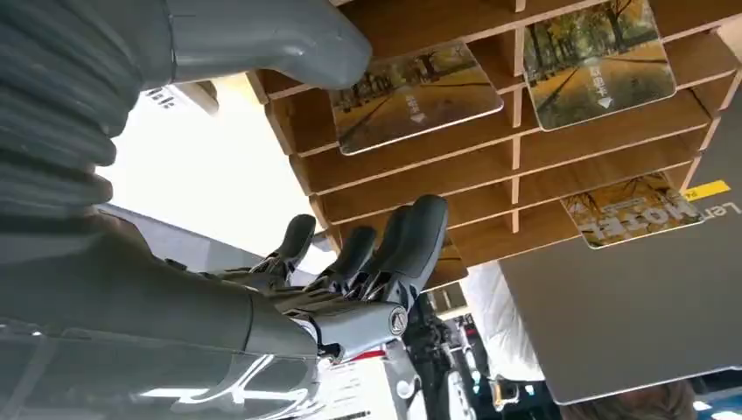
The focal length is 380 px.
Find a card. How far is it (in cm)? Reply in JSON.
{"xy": [598, 72], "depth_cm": 15.0}
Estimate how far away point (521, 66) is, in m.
0.152
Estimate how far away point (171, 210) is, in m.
0.358
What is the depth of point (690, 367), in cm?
28.3
